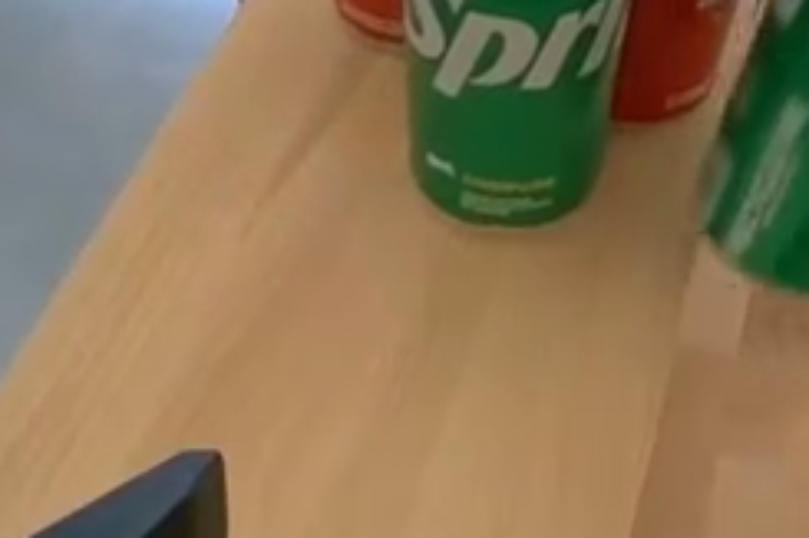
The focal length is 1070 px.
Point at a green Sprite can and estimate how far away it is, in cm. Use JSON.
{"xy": [513, 18], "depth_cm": 28.4}
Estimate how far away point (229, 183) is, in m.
0.37
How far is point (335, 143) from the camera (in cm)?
38.4
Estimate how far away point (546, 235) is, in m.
0.36
